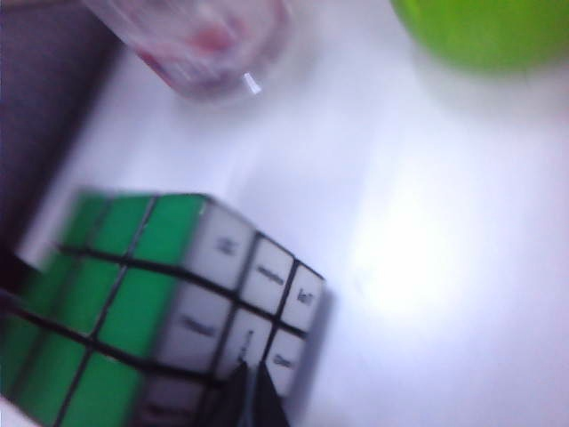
The cube: lateral and vertical shift needed to align the TCP? I need it in cm. Format: JSON Count right and up as positive.

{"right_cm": -1.7, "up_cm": 2.4}

distance camera the cube
I need it in cm. Format: JSON

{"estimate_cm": 8.4}

